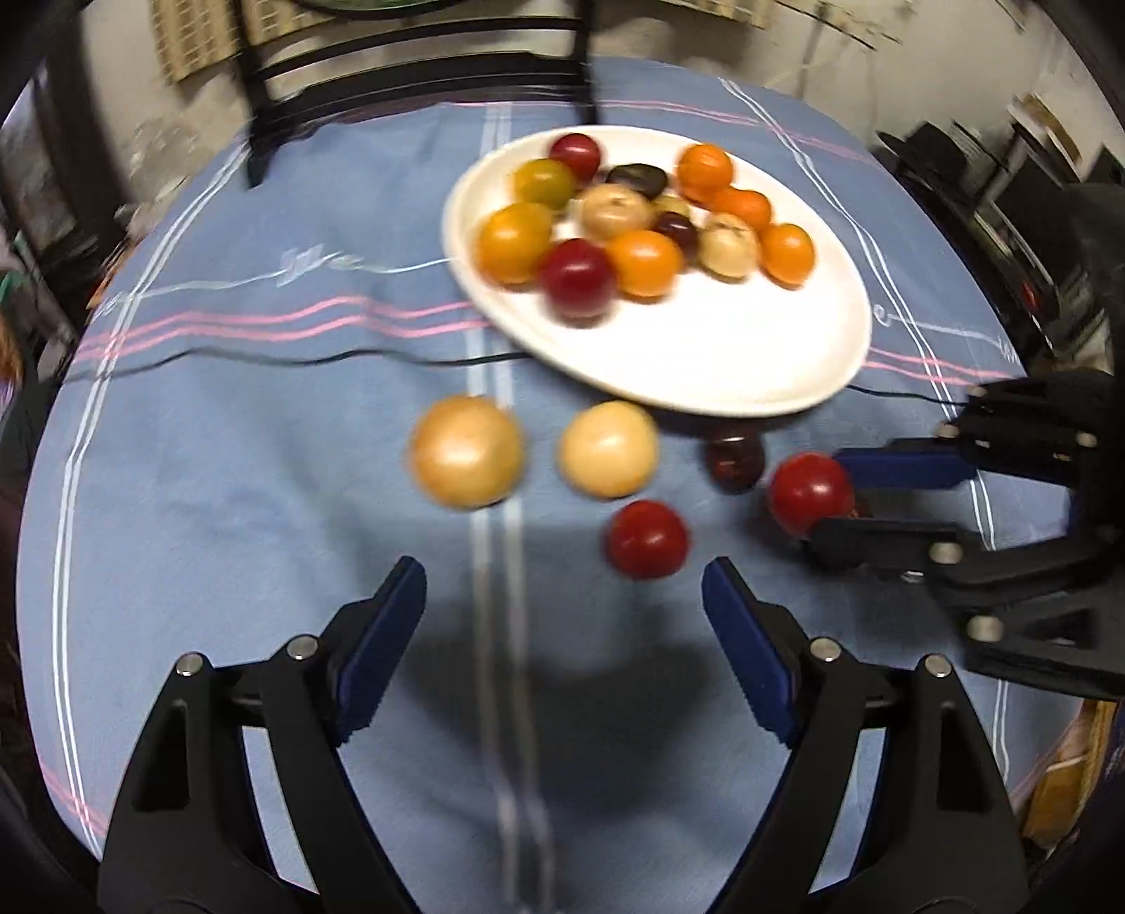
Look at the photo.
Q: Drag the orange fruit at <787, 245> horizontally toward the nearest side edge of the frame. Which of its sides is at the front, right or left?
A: Right.
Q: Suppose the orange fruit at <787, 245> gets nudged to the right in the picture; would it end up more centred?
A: No.
